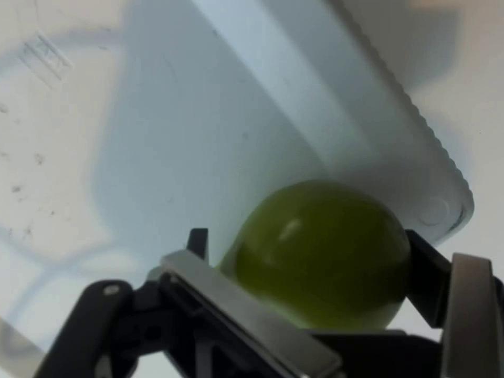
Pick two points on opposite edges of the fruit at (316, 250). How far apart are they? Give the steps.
True span ~ 6.6 cm
Endpoints: (254, 210), (400, 304)
Span in the image = sqrt((400 - 254)**2 + (304 - 210)**2) = 174 px
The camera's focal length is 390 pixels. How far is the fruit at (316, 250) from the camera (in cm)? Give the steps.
Distance from the camera = focal length * true span / span in the image = 390 * 6.6 / 174 = 14.8 cm
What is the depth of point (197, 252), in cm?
13.6
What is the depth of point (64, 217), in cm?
18.8
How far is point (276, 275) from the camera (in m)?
0.14
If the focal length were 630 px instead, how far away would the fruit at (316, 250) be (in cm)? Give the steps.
Distance from the camera = focal length * true span / span in the image = 630 * 6.6 / 174 = 23.9 cm
